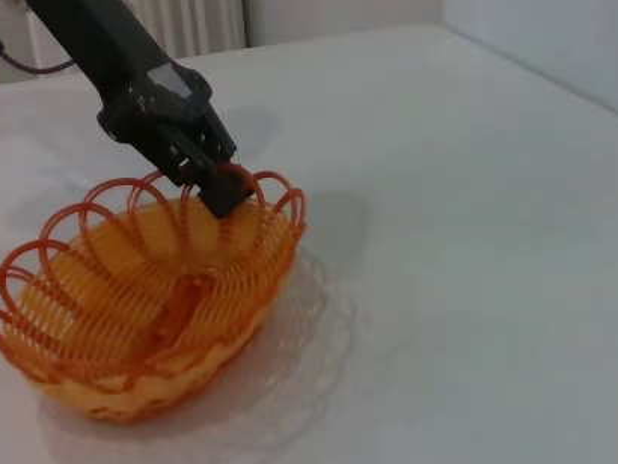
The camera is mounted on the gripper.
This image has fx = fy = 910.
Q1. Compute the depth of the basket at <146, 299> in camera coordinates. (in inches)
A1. It's about 17.4 in away.

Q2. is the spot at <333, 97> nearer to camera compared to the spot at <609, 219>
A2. No.

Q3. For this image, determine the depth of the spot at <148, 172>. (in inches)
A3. The depth is 23.4 in.

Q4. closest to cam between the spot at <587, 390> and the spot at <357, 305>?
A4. The spot at <587, 390>, I think.

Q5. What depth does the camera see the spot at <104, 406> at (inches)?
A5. I'd estimate 14.3 in.

